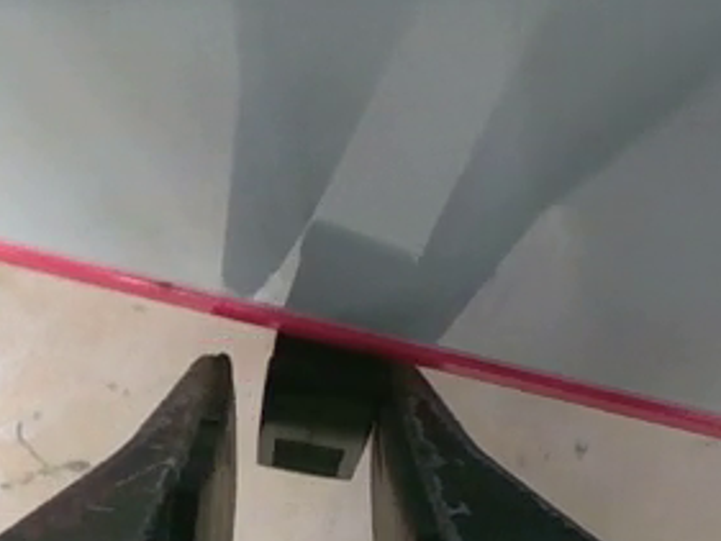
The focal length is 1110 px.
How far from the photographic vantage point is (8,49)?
0.15 m

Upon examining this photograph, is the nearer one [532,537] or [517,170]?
[532,537]

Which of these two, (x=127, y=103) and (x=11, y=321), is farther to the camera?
(x=11, y=321)

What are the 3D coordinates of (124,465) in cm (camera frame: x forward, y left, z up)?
(10.1, 2.1, -1.8)

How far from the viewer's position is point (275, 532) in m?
0.18

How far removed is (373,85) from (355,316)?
0.03 meters

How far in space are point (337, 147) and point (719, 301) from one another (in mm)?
54

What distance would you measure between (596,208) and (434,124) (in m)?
0.02

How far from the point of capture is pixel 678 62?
137mm

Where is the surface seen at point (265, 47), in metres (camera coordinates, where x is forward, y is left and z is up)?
(0.145, 0.013, 0.030)

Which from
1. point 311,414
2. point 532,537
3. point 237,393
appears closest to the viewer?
point 532,537

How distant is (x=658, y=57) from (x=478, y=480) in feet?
0.21

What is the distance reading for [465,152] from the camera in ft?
0.48

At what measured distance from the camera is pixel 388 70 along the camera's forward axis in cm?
14.3

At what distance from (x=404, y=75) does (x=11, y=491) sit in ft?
0.33

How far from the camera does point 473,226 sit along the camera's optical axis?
149 mm

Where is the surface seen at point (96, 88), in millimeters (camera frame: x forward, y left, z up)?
(152, 37, 25)

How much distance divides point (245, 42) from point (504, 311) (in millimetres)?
51

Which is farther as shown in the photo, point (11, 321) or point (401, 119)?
point (11, 321)

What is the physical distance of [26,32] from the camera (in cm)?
15.0

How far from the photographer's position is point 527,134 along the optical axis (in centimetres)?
14.3

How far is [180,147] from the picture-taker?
153mm

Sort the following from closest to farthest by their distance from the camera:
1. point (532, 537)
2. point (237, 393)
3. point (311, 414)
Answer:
point (532, 537), point (311, 414), point (237, 393)
